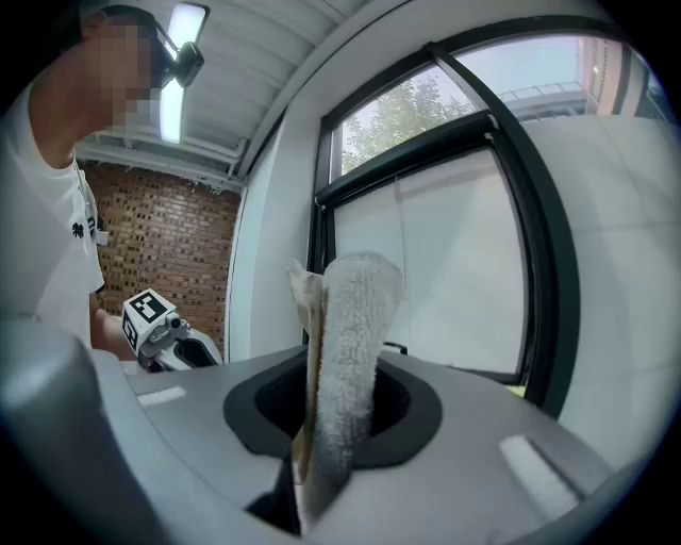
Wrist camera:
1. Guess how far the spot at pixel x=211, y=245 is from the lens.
From where the picture was taken, the spot at pixel x=211, y=245 is about 149.6 centimeters away.
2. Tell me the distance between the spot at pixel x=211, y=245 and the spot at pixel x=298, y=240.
Measured point to point, the spot at pixel x=211, y=245 and the spot at pixel x=298, y=240 are 138.4 centimeters apart.
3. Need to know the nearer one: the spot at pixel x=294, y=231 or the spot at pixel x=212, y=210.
Measured from the camera, the closer of the spot at pixel x=294, y=231 and the spot at pixel x=212, y=210 is the spot at pixel x=294, y=231.
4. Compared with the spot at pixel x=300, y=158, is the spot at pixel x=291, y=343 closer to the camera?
yes
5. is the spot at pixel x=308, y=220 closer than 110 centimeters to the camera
yes
